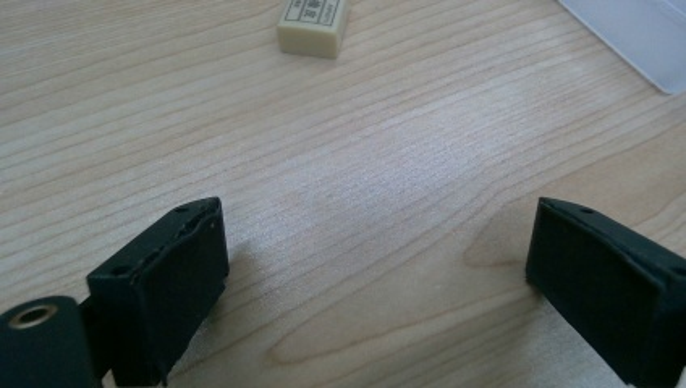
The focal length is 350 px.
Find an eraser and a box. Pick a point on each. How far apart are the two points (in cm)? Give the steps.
Eraser: at (314, 26), depth ≈ 12.6 cm
Box: at (639, 37), depth ≈ 14.2 cm
Gap in the image plane ≈ 13.1 cm
Depth gap = 14.2 - 12.6 = 1.6 cm
Straight-line distance = √(gap in the image plane² + depth gap²) = √(13.1² + 1.6²) = 13.2 cm
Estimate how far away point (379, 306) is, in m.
0.096
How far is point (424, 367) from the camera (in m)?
0.089
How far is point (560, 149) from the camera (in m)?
0.118
